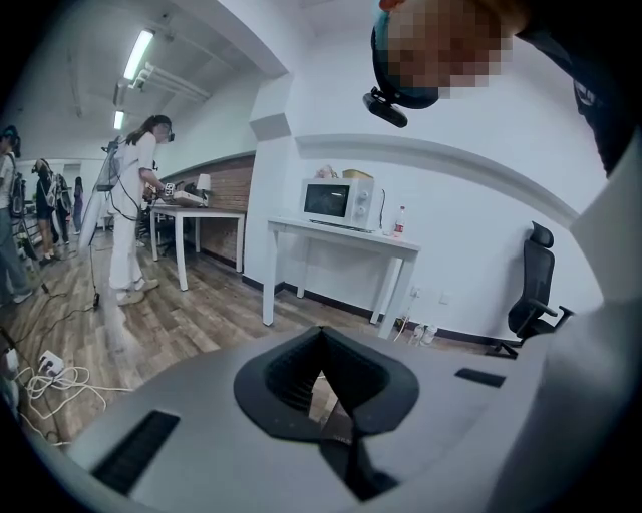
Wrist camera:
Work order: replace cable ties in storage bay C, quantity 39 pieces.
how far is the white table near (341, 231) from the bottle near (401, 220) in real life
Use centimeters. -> 63.1
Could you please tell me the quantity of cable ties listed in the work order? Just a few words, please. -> 39 pieces
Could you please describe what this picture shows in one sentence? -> A wide-angle view from a gripper shows a bright room with white furniture, several people standing on the left, and someone leaning in close at the top.
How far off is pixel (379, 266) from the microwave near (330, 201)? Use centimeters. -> 69.7
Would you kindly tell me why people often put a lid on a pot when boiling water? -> A lid keeps heat in, so the water boils faster.
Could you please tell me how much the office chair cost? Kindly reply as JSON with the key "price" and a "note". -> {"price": null, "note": "The price can't be told from the photo."}
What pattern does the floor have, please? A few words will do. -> Wood-grain planks
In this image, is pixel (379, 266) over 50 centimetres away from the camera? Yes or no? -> yes
